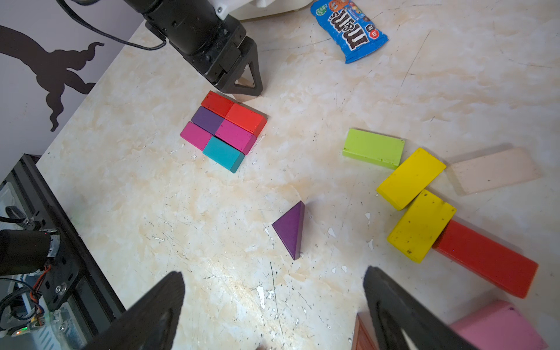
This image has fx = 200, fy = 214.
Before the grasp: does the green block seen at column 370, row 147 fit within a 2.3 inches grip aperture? yes
